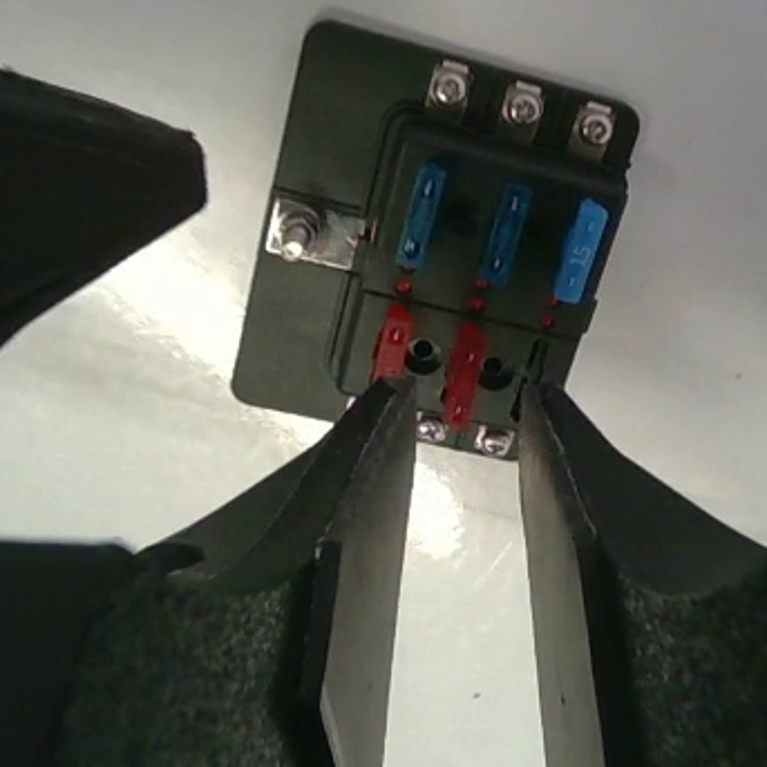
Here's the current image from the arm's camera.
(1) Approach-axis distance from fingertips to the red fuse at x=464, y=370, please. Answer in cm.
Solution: Roughly 2.3 cm.
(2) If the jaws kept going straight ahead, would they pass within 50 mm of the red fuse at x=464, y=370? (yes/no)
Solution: Yes.
